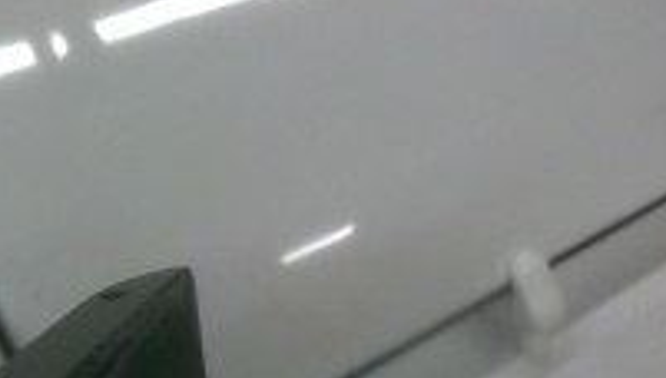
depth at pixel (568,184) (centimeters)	21
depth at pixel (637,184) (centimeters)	22
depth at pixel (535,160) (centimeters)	21
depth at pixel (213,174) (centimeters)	18
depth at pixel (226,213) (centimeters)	18
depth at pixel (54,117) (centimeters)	17
